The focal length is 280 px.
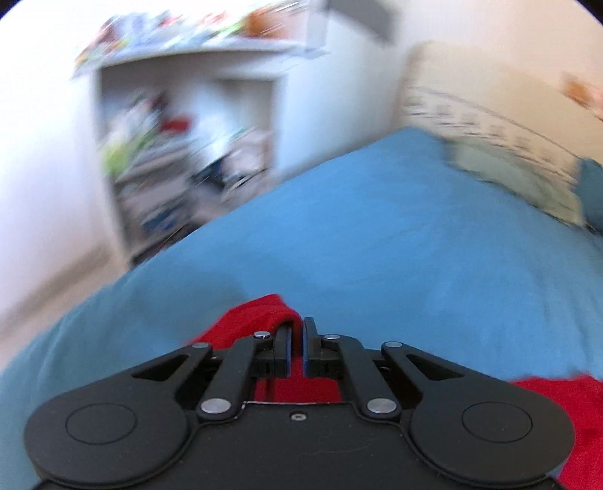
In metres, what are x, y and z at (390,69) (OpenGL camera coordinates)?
(0.486, 1.063, -1.217)

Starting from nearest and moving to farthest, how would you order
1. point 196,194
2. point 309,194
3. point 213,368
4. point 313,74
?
1. point 213,368
2. point 309,194
3. point 313,74
4. point 196,194

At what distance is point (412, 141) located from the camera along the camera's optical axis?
1.021m

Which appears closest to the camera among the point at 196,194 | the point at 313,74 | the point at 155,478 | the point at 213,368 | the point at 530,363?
the point at 155,478

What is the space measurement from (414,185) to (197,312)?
59.4 centimetres

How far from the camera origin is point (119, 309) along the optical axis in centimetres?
26.8

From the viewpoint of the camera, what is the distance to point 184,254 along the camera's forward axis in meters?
0.351

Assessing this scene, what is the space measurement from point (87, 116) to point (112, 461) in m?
0.845

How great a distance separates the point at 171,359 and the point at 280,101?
0.736 m

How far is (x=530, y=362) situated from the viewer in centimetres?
27.8

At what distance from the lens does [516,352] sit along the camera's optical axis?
291 mm

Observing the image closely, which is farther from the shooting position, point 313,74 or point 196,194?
point 196,194

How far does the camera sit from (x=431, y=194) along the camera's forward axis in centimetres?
63.4

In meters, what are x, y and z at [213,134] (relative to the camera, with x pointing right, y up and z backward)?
(-0.304, 0.446, -0.866)

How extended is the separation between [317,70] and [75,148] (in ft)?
2.513

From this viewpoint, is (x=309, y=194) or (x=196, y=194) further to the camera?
(x=196, y=194)

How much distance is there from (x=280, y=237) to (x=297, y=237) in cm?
2.6

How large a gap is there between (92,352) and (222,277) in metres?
0.180

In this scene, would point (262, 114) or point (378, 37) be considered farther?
point (378, 37)

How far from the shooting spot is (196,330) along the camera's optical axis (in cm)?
26.9

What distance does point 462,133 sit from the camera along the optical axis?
112.8cm

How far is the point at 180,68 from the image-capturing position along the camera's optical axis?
2.259 feet

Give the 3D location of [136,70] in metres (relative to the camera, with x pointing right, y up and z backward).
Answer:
(-0.504, 0.592, -0.599)
